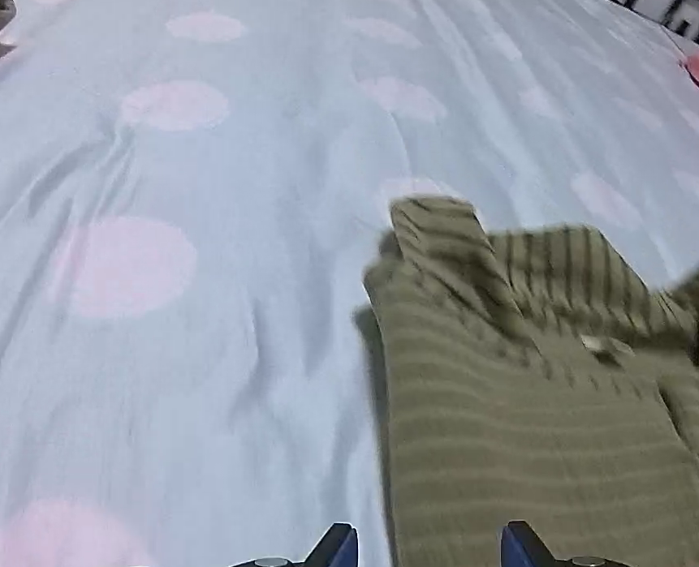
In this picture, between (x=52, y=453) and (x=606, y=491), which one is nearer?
(x=52, y=453)

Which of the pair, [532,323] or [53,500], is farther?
[532,323]

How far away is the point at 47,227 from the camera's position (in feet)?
0.899

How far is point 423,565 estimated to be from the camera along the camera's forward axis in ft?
0.629

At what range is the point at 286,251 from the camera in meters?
0.307

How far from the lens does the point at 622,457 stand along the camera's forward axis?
243mm

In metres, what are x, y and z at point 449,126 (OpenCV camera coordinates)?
(0.075, -0.126, 0.466)

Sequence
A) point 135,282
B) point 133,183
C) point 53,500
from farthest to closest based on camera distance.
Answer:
1. point 133,183
2. point 135,282
3. point 53,500

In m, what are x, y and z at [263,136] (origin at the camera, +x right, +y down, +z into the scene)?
(-0.056, -0.095, 0.380)

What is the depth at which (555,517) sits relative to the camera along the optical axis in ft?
0.696

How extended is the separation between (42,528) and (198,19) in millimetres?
447

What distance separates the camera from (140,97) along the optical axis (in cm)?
37.9

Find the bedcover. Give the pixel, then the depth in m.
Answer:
[187,135], 0.360 m

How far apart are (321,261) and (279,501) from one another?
0.442 feet

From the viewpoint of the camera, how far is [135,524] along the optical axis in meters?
0.188

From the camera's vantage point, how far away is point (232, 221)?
0.313m

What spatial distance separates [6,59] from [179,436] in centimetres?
34.8

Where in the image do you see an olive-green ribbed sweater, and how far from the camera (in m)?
(536,403), 0.258 m

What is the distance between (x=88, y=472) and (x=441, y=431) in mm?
133
